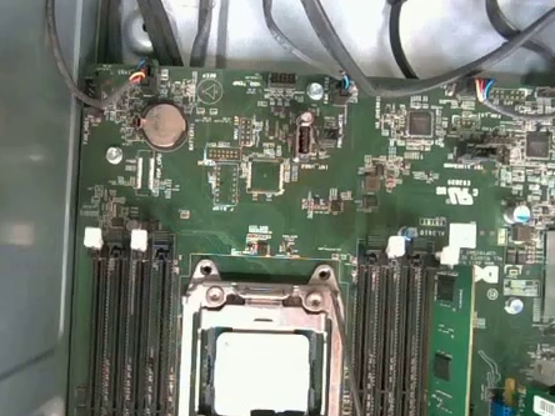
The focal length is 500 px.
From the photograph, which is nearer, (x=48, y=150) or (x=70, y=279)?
(x=48, y=150)

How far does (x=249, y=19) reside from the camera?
0.260m

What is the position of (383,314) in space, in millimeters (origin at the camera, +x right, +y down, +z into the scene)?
(50, 50, 234)

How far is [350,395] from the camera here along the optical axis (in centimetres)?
23.1

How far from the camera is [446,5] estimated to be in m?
0.267

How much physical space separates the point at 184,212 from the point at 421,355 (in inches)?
5.14

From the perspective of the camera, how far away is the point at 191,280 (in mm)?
230

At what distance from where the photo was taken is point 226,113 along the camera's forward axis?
24.0cm

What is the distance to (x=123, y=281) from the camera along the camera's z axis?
226mm

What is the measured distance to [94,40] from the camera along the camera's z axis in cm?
24.5

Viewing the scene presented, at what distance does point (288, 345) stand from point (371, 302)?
0.045 meters

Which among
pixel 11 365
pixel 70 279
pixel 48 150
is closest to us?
pixel 11 365

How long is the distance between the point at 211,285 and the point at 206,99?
89 mm

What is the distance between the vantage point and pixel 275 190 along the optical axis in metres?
0.238

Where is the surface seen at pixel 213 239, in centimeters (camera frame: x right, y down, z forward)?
(-3.1, 1.5, 23.4)

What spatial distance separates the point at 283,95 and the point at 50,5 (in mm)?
107

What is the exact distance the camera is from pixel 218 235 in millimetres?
234

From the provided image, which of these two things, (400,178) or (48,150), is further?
(400,178)

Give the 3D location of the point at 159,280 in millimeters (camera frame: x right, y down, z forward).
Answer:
(-55, 34, 227)

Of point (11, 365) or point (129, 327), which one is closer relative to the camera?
point (11, 365)

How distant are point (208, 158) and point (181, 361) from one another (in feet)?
0.319

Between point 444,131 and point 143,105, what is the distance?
0.478ft

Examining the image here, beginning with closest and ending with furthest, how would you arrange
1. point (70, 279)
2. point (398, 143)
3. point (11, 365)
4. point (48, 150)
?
point (11, 365) → point (48, 150) → point (70, 279) → point (398, 143)
